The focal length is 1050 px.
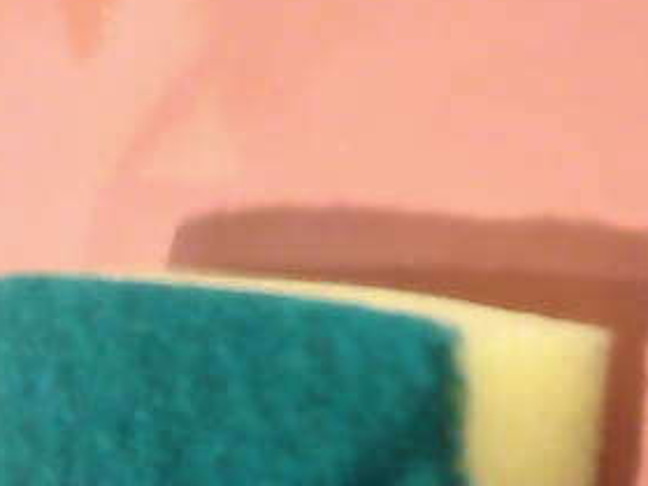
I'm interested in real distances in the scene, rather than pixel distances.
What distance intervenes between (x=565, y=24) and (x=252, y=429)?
5.0cm

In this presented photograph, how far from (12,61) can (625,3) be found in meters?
0.107

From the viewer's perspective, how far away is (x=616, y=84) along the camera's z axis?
100 millimetres

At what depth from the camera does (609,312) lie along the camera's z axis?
9.9 centimetres

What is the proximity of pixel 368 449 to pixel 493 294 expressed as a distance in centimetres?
3.0

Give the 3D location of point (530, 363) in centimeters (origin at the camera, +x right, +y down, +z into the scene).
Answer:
(1.7, 1.0, 8.5)

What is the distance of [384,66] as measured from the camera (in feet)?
0.398

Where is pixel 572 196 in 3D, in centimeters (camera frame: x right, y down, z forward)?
(2.4, -0.5, 10.3)

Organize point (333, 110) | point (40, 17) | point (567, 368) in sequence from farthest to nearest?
point (40, 17) → point (333, 110) → point (567, 368)

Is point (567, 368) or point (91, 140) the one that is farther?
point (91, 140)

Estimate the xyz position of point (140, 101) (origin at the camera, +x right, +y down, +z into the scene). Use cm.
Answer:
(-2.5, -1.9, 15.2)

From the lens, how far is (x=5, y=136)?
17.6 centimetres

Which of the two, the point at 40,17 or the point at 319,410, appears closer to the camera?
the point at 319,410

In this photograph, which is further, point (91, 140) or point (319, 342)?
point (91, 140)

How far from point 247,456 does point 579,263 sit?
37mm

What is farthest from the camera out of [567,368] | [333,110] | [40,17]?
[40,17]

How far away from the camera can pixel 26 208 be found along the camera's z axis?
17.1cm

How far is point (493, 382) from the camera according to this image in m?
0.082

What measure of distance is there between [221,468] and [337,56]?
0.052 m

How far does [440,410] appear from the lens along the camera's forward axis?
0.269 feet

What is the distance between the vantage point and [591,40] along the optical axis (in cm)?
10.2

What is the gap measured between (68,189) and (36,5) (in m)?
0.029

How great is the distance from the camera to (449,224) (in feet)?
0.373
